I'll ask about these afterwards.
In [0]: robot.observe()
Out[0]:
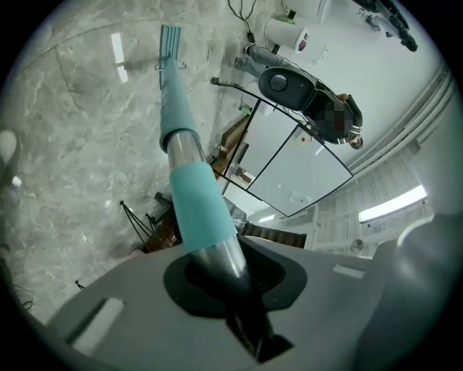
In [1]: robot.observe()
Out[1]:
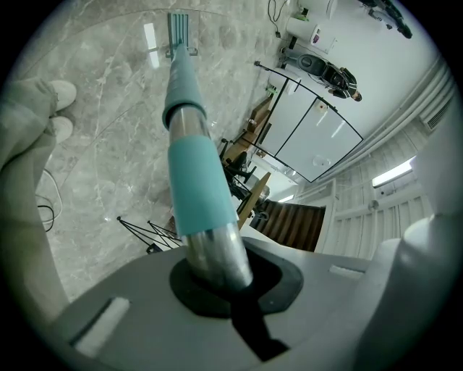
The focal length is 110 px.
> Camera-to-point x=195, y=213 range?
Looks like 0.07m.
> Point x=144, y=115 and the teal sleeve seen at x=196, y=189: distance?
Best guess: 0.66m.
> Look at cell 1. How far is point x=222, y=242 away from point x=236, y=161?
Straight line: 1.38m.
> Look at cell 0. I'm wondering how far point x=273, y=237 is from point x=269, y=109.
Roughly 3.16m in a straight line.
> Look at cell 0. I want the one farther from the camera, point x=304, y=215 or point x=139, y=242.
My answer is point x=304, y=215.
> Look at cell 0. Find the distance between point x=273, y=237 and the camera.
That's 2.90m.
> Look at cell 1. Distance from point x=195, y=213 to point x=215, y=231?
About 0.02m, straight-line.
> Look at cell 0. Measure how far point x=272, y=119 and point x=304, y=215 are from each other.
Straight line: 2.59m.
